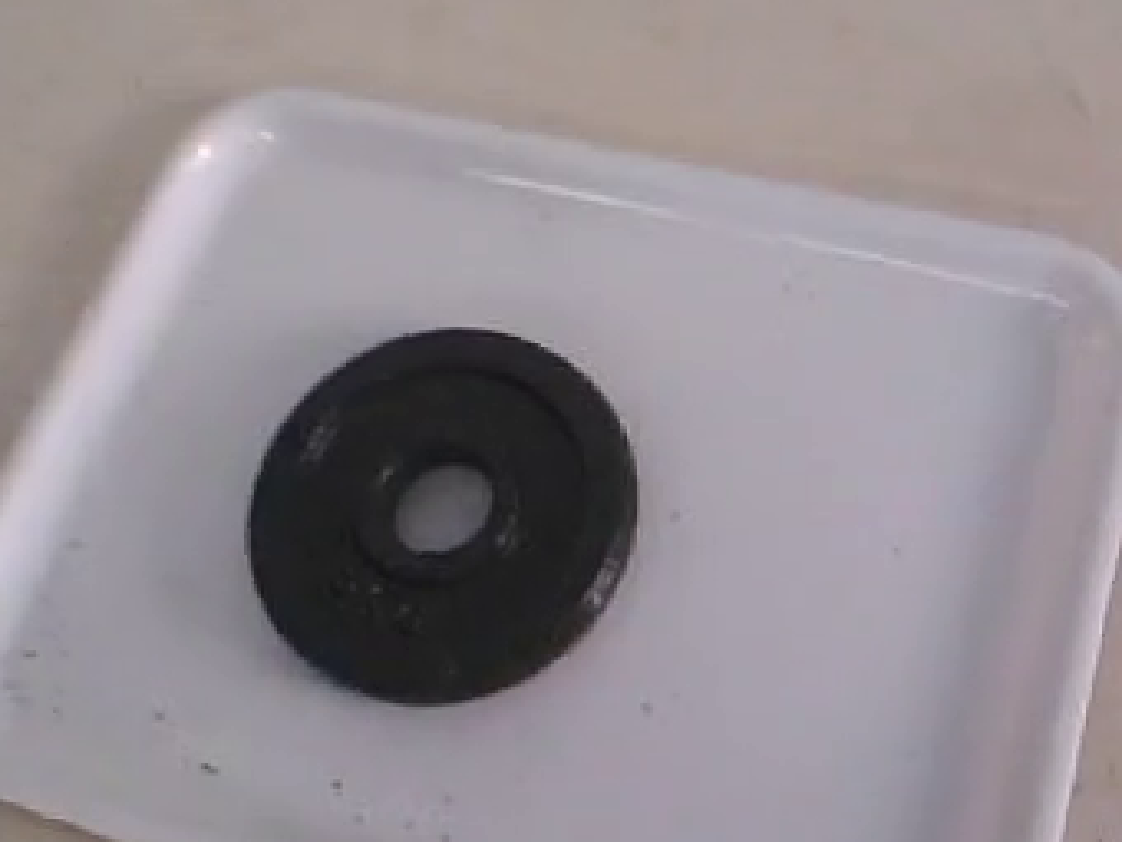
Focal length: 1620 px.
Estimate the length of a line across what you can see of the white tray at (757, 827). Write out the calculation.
Actual span ≈ 26.1 cm
Edge pixels: (67, 361), (1084, 713)
Span in pixels = sqrt((1084 - 67)^2 + (713 - 361)^2) = 1076 px
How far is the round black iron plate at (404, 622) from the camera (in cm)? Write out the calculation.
Actual span ≈ 9.1 cm
Edge pixels: (302, 656), (582, 376)
Span in pixels = sqrt((582 - 302)^2 + (656 - 376)^2) = 396 px
Depth = focal length * actual span / span in pixels = 1620 * 9.1 / 396 = 37.2 cm
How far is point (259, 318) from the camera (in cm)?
42.5
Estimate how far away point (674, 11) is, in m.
0.455
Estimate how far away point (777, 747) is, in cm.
35.1
